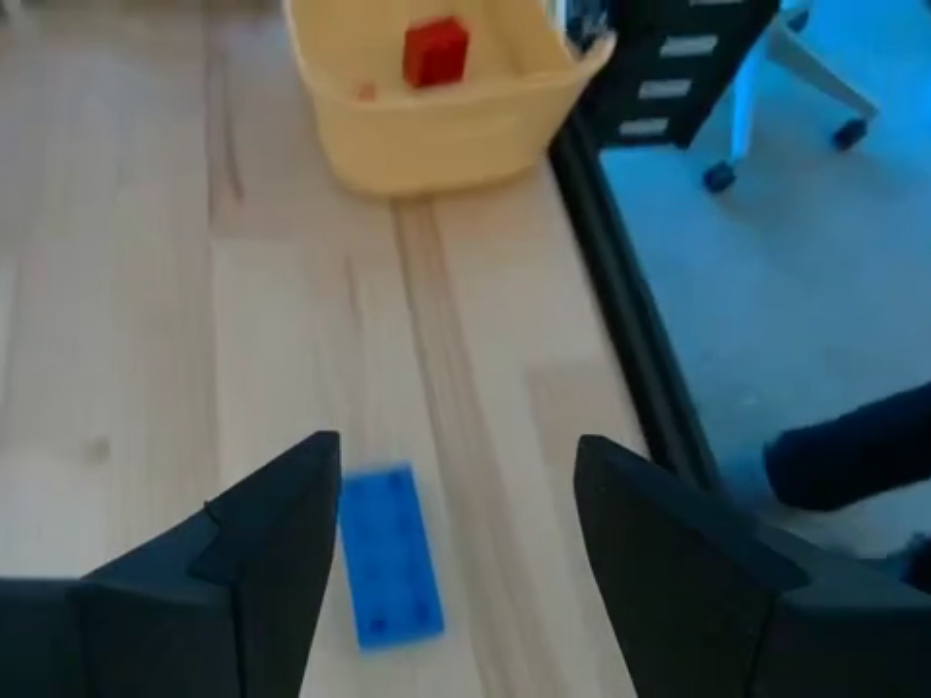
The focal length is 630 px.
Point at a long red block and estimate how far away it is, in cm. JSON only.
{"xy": [435, 47], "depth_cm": 35.1}
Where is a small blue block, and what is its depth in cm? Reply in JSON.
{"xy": [392, 580], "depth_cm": 23.3}
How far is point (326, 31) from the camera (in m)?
0.389
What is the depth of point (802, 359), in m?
1.198
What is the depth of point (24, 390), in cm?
28.1
